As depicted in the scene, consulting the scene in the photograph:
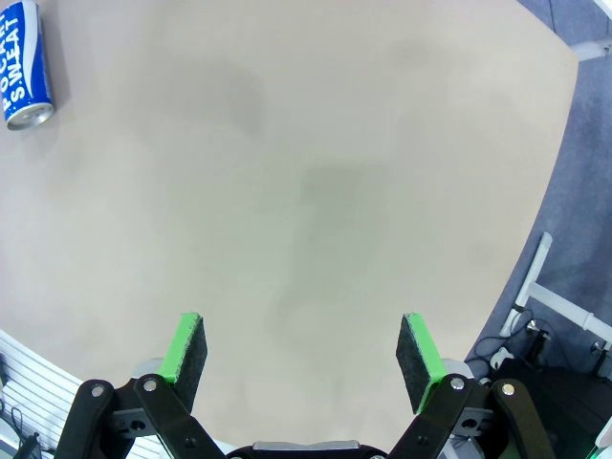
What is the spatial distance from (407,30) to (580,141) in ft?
5.271

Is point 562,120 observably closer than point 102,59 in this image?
No

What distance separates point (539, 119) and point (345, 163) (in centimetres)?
24.7

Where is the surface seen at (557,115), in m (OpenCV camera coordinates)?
(0.305, -0.148, 0.327)

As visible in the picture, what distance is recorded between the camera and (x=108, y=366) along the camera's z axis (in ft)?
1.076

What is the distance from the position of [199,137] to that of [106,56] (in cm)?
13.7

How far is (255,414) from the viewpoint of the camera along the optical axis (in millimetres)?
366

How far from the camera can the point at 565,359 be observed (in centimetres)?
149.6

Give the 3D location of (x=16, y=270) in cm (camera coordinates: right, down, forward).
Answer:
(-33.6, 3.9, 29.9)

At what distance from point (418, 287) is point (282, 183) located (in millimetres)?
179

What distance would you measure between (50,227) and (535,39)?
1.940 feet

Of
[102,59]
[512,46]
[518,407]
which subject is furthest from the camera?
[512,46]

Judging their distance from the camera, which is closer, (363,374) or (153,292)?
(153,292)

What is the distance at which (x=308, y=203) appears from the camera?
31.7cm

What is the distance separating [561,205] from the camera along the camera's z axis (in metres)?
1.331

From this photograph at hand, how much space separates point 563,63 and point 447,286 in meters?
0.328

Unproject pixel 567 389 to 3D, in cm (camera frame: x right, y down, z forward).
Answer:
(113.7, 67.0, 109.8)

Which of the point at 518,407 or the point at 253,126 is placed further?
the point at 253,126

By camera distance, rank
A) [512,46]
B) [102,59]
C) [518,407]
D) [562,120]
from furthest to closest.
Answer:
[562,120]
[512,46]
[102,59]
[518,407]

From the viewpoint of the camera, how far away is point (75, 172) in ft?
0.945

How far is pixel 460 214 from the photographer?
0.340 meters

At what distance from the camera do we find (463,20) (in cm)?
28.9

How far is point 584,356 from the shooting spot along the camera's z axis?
1.536 meters
